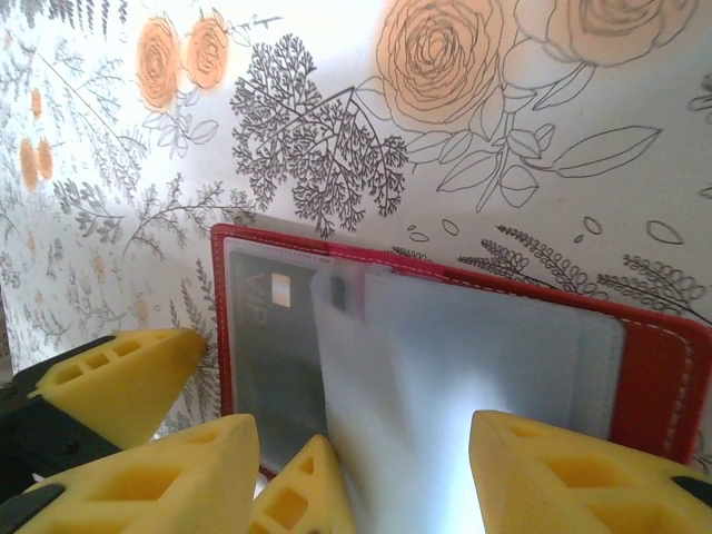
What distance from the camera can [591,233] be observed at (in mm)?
95

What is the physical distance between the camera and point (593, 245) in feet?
0.313

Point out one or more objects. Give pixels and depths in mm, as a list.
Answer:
- sleeve [467,356]: 107 mm

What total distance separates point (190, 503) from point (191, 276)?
0.158 m

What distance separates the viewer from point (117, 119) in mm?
231

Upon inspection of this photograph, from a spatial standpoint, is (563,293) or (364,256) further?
(364,256)

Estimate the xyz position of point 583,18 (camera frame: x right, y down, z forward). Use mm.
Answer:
(47, -52, 90)

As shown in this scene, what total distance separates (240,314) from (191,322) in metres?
0.057

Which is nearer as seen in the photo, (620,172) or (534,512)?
(534,512)

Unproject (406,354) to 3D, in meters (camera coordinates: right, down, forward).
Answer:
(0.013, 0.024, 0.117)

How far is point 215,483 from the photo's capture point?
69 millimetres

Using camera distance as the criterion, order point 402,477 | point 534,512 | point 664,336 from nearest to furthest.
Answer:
point 534,512
point 664,336
point 402,477

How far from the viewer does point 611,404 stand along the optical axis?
0.299ft

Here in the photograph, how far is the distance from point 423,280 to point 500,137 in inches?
1.58

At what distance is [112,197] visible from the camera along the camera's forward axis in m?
0.248

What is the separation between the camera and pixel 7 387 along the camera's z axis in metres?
0.164

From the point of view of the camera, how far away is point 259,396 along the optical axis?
170 millimetres

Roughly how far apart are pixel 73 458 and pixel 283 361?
9.7 cm
